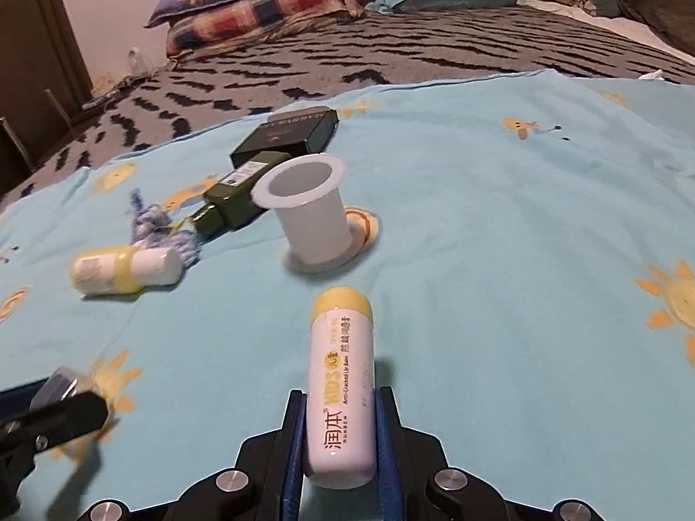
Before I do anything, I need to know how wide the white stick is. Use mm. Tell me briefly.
The white stick: about 19 mm.
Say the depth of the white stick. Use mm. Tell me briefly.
111 mm or so.
